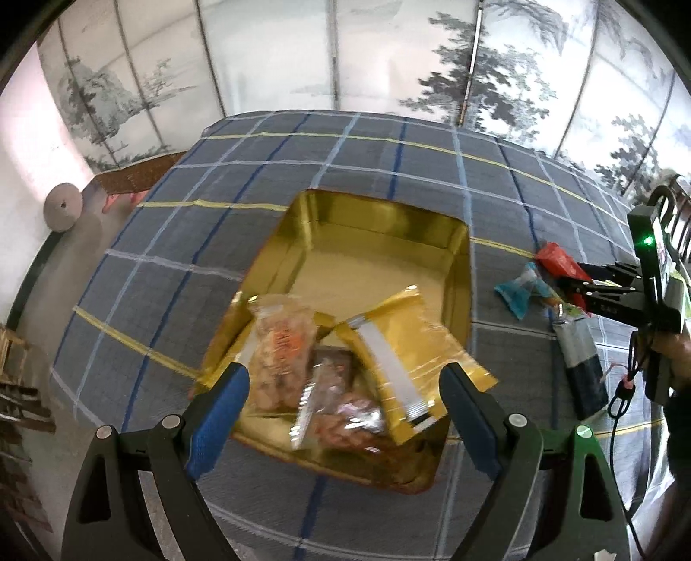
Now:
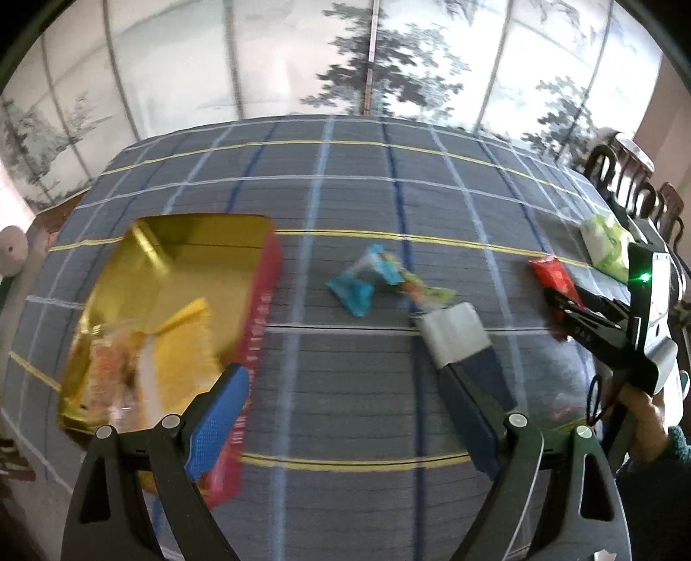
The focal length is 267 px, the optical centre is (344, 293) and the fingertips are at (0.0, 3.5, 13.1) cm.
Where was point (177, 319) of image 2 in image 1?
[390, 303]
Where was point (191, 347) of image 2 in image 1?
[433, 329]
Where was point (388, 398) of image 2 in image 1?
[537, 387]
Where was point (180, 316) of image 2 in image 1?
[393, 301]
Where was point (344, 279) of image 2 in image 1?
[510, 287]
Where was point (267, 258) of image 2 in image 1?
[466, 258]
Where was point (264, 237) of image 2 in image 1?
[460, 238]
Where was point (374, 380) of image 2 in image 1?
[529, 371]
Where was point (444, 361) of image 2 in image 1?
[573, 362]
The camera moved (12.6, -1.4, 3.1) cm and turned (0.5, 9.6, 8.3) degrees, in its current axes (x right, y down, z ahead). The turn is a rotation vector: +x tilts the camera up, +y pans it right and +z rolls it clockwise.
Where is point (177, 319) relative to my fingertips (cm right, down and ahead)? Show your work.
In image 1: (390, 303)
Lens distortion: too large to triangulate
Estimated depth ≈ 16.6 cm
Right of the camera ≈ -12.1 cm
Down from the camera ≈ 1.9 cm
Offset = (right, down, depth) - fingertips = (-12.1, 1.9, 16.6) - (0.0, 3.5, 13.1) = (-12.1, -1.6, 3.5) cm
Would the fingertips close on that exact spot? no
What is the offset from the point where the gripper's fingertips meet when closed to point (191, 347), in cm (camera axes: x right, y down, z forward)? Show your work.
In image 1: (433, 329)
Lens distortion: too large to triangulate
Estimated depth ≈ 14.5 cm
Right of the camera ≈ -9.6 cm
Down from the camera ≈ 3.4 cm
Offset = (right, down, depth) - fingertips = (-9.6, 3.4, 14.5) - (0.0, 3.5, 13.1) = (-9.6, -0.1, 1.4) cm
Would the fingertips close on that exact spot? no
